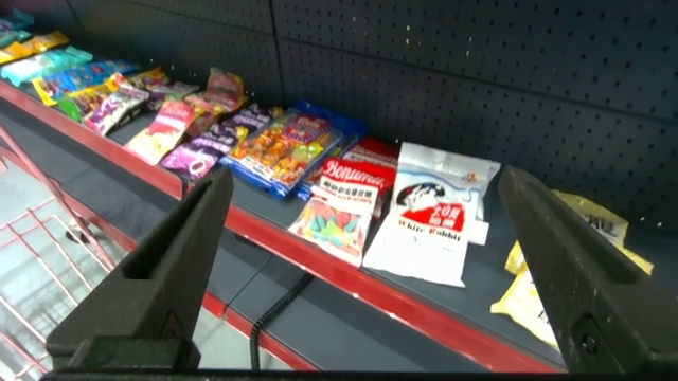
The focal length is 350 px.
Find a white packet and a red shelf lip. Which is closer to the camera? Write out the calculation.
White packet: pixel (427, 232), depth: about 49.2 cm
Red shelf lip: pixel (471, 343), depth: about 43.8 cm
Comparison: 43.8 < 49.2
Closer: red shelf lip
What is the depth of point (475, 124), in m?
0.587
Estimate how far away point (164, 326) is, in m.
0.079
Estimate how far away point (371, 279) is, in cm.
48.7
